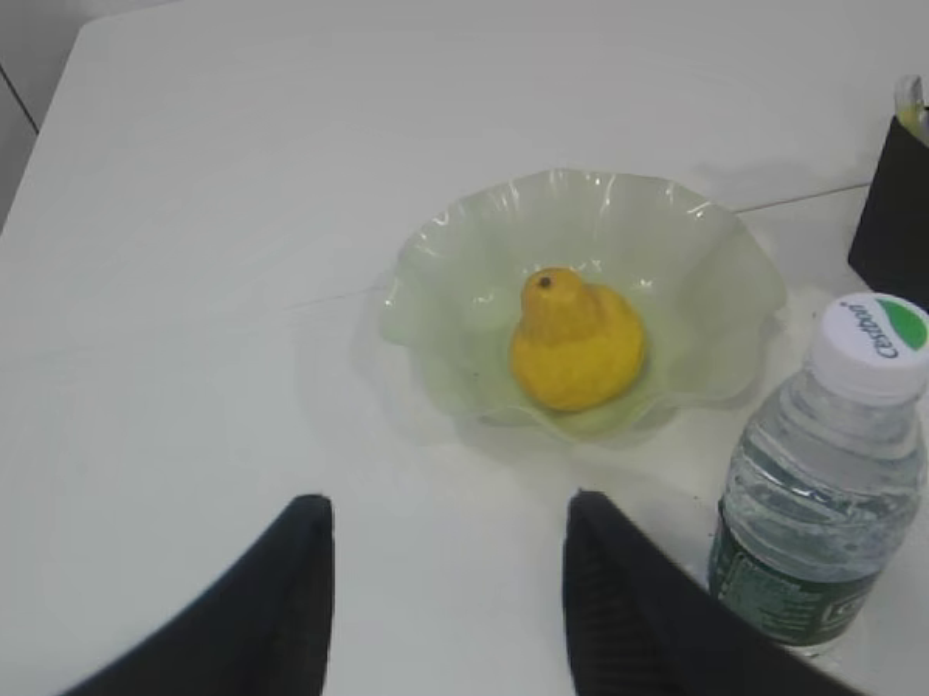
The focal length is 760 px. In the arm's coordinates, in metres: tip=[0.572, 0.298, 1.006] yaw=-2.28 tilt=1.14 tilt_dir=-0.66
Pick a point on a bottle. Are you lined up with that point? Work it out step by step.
Bottle: at (824, 465)
Going straight down, the gripper lands: below the picture
Offset right in the picture: about 0.111 m
Offset up in the picture: about 0.085 m
Picture right, in the arm's axes = (cos(yaw), sin(yaw)) = (cos(-2.28), sin(-2.28)) = (-0.651, -0.759)
Picture up, in the arm's axes = (-sin(yaw), cos(yaw)) = (0.759, -0.651)
Move = offset right * picture right + offset up * picture up = 0.111 * (-0.651, -0.759) + 0.085 * (0.759, -0.651) = (-0.008, -0.140) m
Target = tip + move = (0.572, 0.298) + (-0.008, -0.140) = (0.564, 0.158) m
Distance to move = sqrt((-0.008)^2 + (-0.140)^2) = 0.140 m
Lined up (within 0.02 m)? 0.140 >= 0.02, so no
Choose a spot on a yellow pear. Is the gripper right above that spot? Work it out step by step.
Yellow pear: at (576, 340)
Going straight down, the gripper lands: below the picture
Offset right in the picture: about 0.051 m
Offset up in the picture: about 0.217 m
Picture right, in the arm's axes = (cos(yaw), sin(yaw)) = (cos(-2.28), sin(-2.28)) = (-0.651, -0.759)
Picture up, in the arm's axes = (-sin(yaw), cos(yaw)) = (0.759, -0.651)
Move = offset right * picture right + offset up * picture up = 0.051 * (-0.651, -0.759) + 0.217 * (0.759, -0.651) = (0.132, -0.180) m
Target = tip + move = (0.572, 0.298) + (0.132, -0.180) = (0.704, 0.118) m
Distance to move = sqrt(0.132^2 + (-0.180)^2) = 0.223 m
Lined up (within 0.02 m)? 0.223 >= 0.02, so no
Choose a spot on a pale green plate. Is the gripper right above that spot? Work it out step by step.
Pale green plate: at (712, 272)
Going straight down, the gripper lands: below the picture
Offset right in the picture: about 0.139 m
Offset up in the picture: about 0.288 m
Picture right, in the arm's axes = (cos(yaw), sin(yaw)) = (cos(-2.28), sin(-2.28)) = (-0.651, -0.759)
Picture up, in the arm's axes = (-sin(yaw), cos(yaw)) = (0.759, -0.651)
Move = offset right * picture right + offset up * picture up = 0.139 * (-0.651, -0.759) + 0.288 * (0.759, -0.651) = (0.128, -0.293) m
Target = tip + move = (0.572, 0.298) + (0.128, -0.293) = (0.700, 0.005) m
Distance to move = sqrt(0.128^2 + (-0.293)^2) = 0.320 m
Lined up (within 0.02 m)? 0.320 >= 0.02, so no
